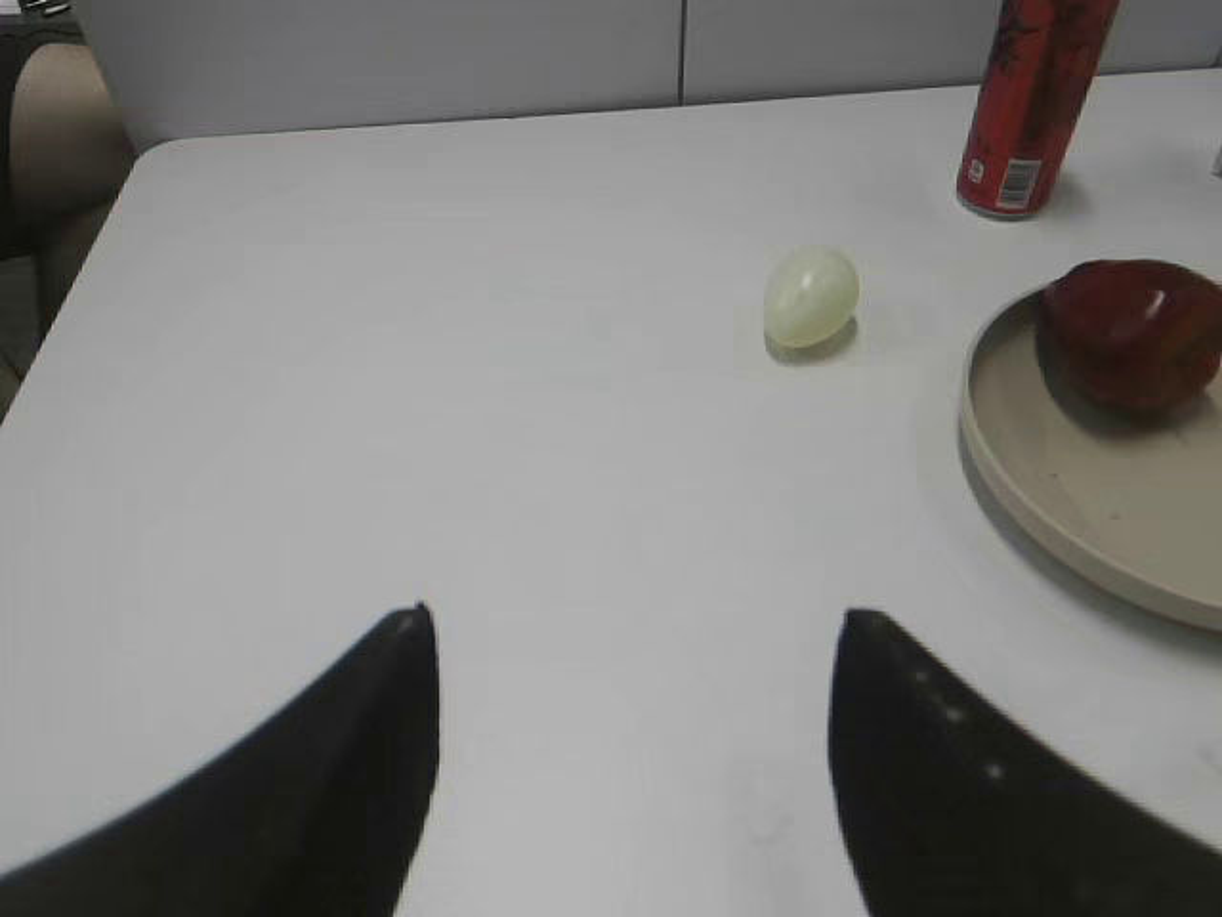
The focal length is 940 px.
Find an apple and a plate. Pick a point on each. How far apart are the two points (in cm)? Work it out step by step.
Apple: at (1131, 335), depth: about 38.3 cm
Plate: at (1070, 505), depth: about 39.2 cm
Offset across the image: about 7.2 cm
Depth offset = 39.2 - 38.3 = 0.9 cm
Total distance = sqrt(offset across the image^2 + depth offset^2) = sqrt(7.2^2 + 0.9^2) = 7.3 cm
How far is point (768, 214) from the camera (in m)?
0.561
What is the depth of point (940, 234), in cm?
54.3
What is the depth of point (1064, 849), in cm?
7.0
